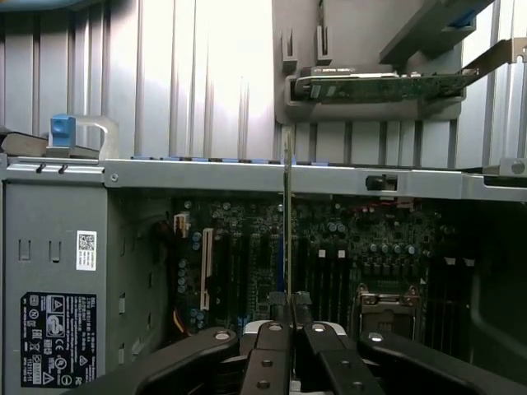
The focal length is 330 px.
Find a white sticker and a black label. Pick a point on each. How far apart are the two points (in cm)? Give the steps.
White sticker: pixel (86, 239), depth ≈ 20.7 cm
Black label: pixel (58, 321), depth ≈ 20.9 cm
Difference across the image ≈ 5.8 cm
Depth difference = 20.9 − 20.7 = 0.2 cm
Straight-line distance = √(difference across the image² + depth difference²) = √(5.8² + 0.2²) = 5.8 cm
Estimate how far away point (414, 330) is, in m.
0.351
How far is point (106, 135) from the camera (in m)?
0.232
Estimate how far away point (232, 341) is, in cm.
9.6
